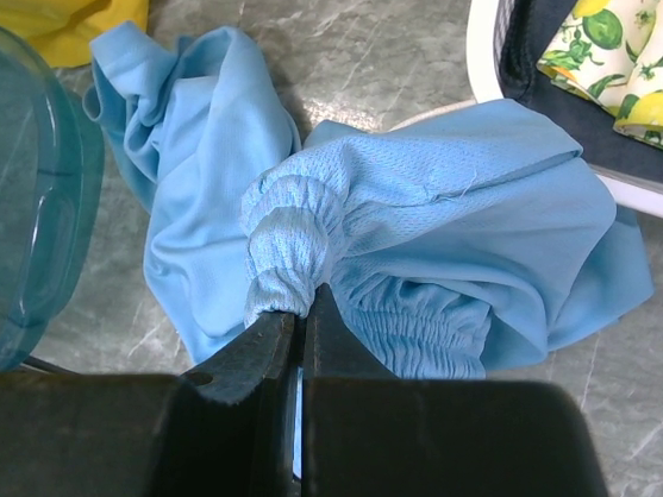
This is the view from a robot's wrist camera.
**Question:** how far away is point column 401, row 281 from the camera in this shot
I need it in centimeters. Return JSON.
**Answer:** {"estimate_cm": 18.9}

**Question:** Distance of point column 599, row 56 from the lens in centimeters? Return JSON.
**Answer:** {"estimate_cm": 25.1}

**Question:** Measure how far point column 2, row 263 and point column 599, row 56 are from each other. I need it in centimeters. Return JSON.
**Answer:** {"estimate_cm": 46.6}

**Question:** How much distance separates the camera from point column 81, row 331 in centimeters? Return JSON.
**Answer:** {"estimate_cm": 38.4}

**Question:** Work out how far point column 435, row 234 is from point column 362, row 427. I need it in centimeters. Return JSON.
**Answer:** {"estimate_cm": 14.9}

**Question:** Determine the distance from point column 117, row 259 to point column 401, row 281. I need it in centimeters. Return JSON.
**Answer:** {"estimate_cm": 26.9}

**Question:** Need the farther of point column 117, row 259 and point column 362, row 427 from the camera. Return JSON.
**Answer:** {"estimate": "point column 117, row 259"}

